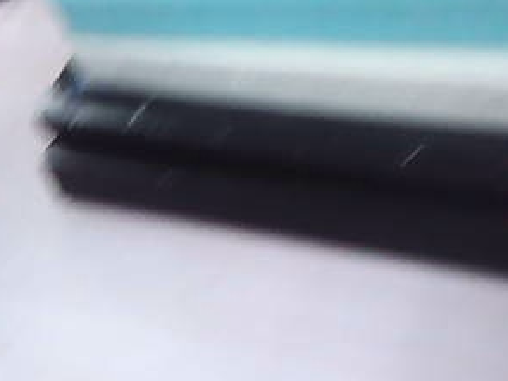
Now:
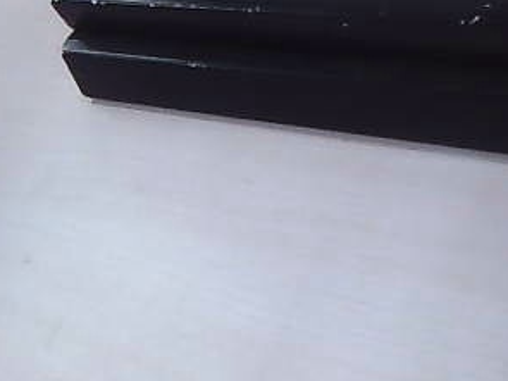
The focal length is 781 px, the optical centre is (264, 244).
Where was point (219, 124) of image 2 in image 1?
[186, 230]
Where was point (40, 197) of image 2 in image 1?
[15, 291]
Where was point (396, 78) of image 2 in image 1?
[346, 198]
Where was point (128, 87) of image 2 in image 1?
[102, 192]
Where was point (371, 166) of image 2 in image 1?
[323, 272]
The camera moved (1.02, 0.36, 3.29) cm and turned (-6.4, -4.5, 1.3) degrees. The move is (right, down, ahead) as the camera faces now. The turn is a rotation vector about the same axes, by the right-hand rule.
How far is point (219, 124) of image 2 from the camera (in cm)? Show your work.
In image 1: (186, 230)
Lens distortion: small
Without the rotation = (186, 230) rotated by (6.4, 4.5, -1.3) degrees = (246, 144)
Disparity in x = 246 − 219 = 27 px
Pixels from centre = 246 − 264 = -18 px
Depth = (focal length × move right − pixels from centre × move ahead) / disparity = (781 × 1.02 − (-18) × 3.29) / 27 = (796.62 − (-59.22)) / 27 = 855.84 / 27 = 31.7 cm
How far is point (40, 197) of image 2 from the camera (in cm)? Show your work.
In image 1: (15, 291)
Lens distortion: small
Without the rotation = (15, 291) rotated by (6.4, 4.5, -1.3) degrees = (81, 208)
Disparity in x = 81 − 40 = 41 px
Pixels from centre = 81 − 264 = -183 px
Depth = (focal length × move right − pixels from centre × move ahead) / disparity = (781 × 1.02 − (-183) × 3.29) / 41 = (796.62 − (-602.07)) / 41 = 1398.69 / 41 = 34.1 cm
